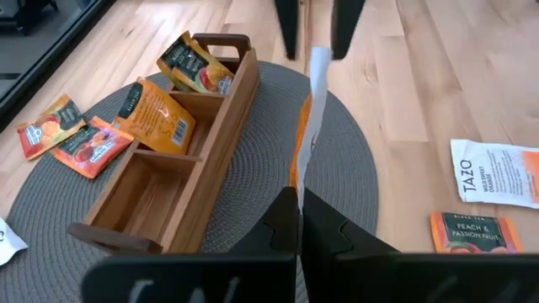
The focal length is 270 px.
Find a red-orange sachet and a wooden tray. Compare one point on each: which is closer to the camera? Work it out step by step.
Red-orange sachet: pixel (466, 234), depth ≈ 21.7 cm
Wooden tray: pixel (148, 215), depth ≈ 25.2 cm
Compare the depths: 21.7 < 25.2
Closer to the camera: red-orange sachet
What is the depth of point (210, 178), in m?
0.24
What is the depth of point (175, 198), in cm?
25.9
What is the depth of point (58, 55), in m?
0.42
